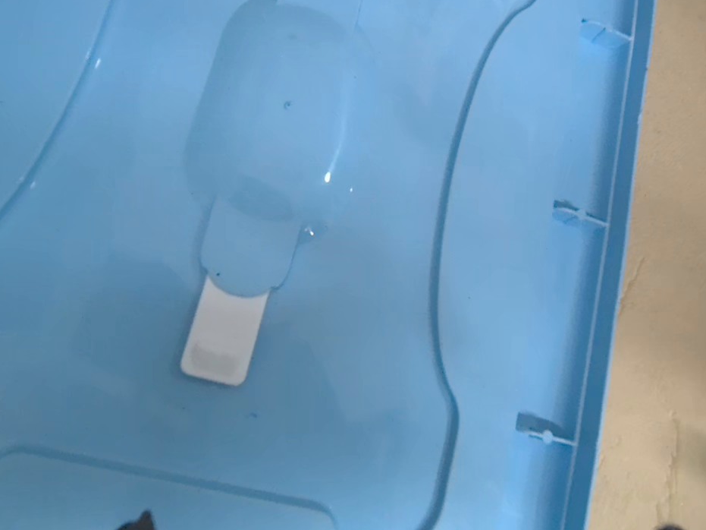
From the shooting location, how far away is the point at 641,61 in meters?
0.187

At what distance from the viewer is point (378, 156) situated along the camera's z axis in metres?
0.173

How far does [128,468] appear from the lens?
0.147 meters

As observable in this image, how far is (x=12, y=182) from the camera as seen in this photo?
6.00 inches

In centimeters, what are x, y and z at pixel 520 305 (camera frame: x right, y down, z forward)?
(5.9, 1.3, 17.4)

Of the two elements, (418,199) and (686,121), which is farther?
(686,121)

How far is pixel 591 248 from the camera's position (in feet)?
0.599

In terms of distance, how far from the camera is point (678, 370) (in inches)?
7.45

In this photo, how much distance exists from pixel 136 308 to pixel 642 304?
18.0 centimetres

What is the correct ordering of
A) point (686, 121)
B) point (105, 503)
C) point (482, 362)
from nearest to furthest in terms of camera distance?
point (105, 503) < point (482, 362) < point (686, 121)

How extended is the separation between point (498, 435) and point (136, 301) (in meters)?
0.119

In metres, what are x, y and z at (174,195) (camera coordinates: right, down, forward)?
(-0.053, -0.020, 0.160)

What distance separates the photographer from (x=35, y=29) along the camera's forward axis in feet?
0.523

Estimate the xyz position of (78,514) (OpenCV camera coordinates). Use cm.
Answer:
(-7.2, 6.2, 14.3)

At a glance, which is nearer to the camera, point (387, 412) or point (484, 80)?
point (387, 412)

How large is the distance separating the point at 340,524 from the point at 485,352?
0.224ft

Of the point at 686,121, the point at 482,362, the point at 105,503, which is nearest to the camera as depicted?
the point at 105,503

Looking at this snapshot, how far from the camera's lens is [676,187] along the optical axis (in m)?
0.202

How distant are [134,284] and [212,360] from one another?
0.030 m

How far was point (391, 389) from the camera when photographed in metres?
0.163

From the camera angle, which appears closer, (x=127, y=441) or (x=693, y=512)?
(x=127, y=441)

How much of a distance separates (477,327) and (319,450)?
0.063 metres

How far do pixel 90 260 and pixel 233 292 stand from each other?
0.131 ft
